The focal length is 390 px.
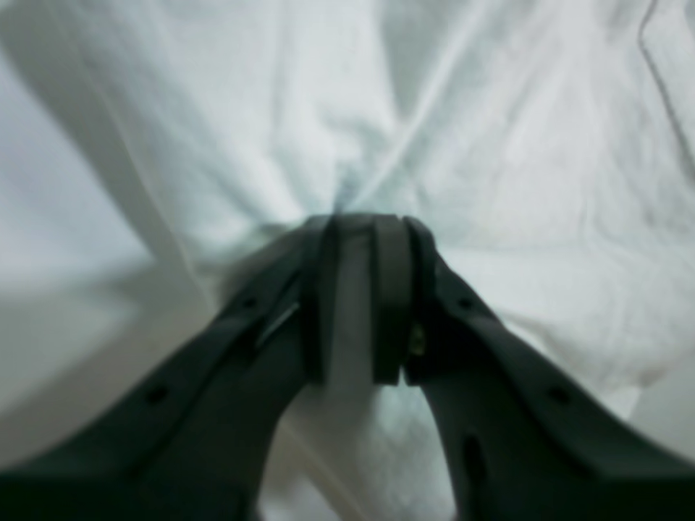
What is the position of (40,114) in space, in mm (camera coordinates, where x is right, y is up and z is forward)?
(-74, 35, 98)

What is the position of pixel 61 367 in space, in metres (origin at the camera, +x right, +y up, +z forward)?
(-0.071, -0.027, 0.099)

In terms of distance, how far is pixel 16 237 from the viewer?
0.317ft

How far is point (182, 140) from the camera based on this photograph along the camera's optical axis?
0.352ft

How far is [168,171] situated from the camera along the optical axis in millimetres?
107

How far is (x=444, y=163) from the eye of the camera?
12.7cm

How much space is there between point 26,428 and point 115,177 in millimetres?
65

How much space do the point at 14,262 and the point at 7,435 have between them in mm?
42

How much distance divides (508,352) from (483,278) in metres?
0.07

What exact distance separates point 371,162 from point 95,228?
0.08 meters

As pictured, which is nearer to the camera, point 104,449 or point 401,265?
point 104,449

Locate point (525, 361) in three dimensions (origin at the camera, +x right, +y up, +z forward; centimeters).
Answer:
(3.0, -1.7, 6.5)

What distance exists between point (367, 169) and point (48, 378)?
10.0cm

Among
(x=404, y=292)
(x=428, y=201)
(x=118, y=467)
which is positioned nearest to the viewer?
(x=118, y=467)

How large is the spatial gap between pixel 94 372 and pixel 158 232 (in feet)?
0.13

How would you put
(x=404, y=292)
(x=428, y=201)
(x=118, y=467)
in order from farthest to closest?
(x=428, y=201) > (x=404, y=292) > (x=118, y=467)

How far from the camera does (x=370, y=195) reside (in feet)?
0.40

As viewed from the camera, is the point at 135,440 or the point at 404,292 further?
the point at 404,292

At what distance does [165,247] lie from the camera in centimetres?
10.7

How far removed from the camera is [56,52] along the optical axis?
0.10 m

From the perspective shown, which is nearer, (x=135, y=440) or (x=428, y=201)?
(x=135, y=440)

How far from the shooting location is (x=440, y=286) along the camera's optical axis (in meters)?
0.09

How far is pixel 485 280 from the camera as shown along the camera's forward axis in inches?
5.24
